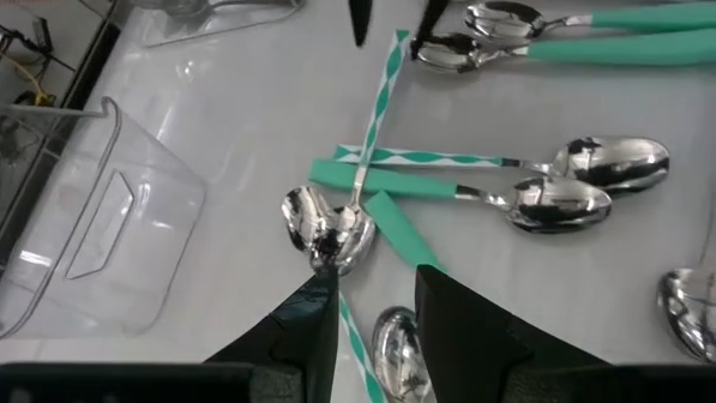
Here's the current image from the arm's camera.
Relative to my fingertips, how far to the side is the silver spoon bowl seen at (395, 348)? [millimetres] 25 mm right
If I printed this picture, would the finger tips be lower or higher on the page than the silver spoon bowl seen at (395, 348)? higher
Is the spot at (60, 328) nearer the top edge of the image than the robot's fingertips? no
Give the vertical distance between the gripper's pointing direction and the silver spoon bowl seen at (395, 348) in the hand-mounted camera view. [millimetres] 98 mm down
